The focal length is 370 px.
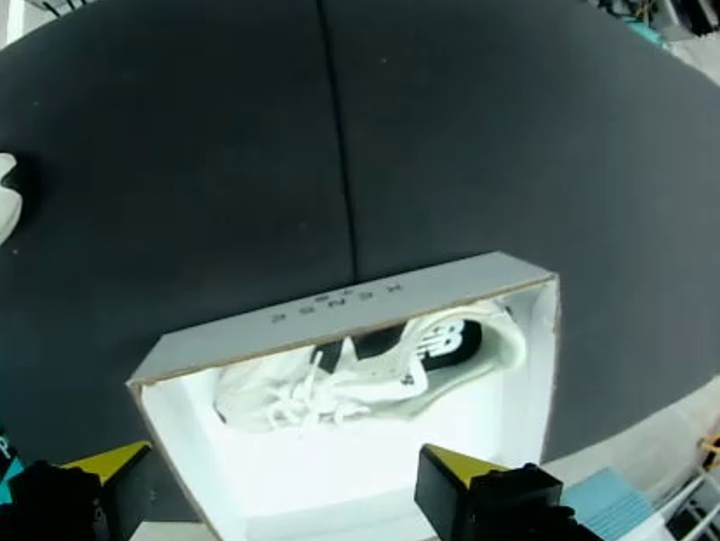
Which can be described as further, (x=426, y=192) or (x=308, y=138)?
(x=426, y=192)

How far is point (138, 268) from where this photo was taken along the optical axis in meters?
0.321

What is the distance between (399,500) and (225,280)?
0.355 meters

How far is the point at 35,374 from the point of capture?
12.39 inches

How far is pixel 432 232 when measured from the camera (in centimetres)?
36.8

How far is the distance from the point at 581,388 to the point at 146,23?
0.716 metres

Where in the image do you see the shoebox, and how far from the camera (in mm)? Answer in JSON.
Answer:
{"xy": [341, 305], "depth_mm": 320}

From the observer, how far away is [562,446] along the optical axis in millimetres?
484

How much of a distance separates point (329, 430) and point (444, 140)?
0.337 meters

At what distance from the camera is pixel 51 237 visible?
29.2cm

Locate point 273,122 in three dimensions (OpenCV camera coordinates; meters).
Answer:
(-0.075, -0.141, 0.319)

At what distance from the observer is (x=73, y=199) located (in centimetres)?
29.1

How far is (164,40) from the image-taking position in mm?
278

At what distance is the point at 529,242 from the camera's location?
1.284ft

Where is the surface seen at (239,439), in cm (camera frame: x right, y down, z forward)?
(-13.4, 19.3, 37.1)

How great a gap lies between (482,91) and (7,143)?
1.742 ft

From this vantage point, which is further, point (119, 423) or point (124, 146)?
point (119, 423)
